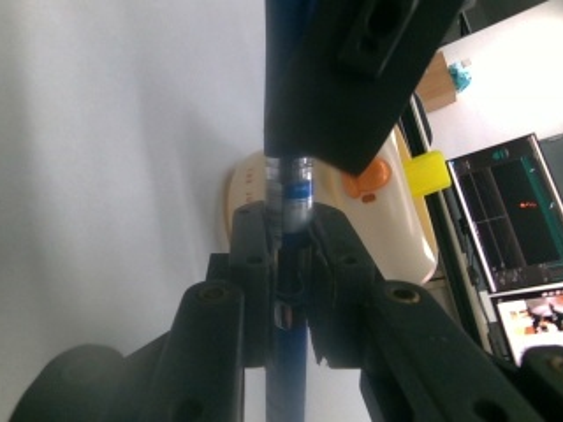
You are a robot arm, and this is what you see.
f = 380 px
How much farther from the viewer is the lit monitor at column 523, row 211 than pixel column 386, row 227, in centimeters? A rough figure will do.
143 cm
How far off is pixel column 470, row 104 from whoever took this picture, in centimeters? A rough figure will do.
376 cm
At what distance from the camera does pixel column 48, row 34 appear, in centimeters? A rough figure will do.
14 cm
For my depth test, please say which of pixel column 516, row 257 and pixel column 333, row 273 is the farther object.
Pixel column 516, row 257
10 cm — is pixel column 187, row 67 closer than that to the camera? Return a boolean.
False
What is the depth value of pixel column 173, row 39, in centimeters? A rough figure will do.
22 cm
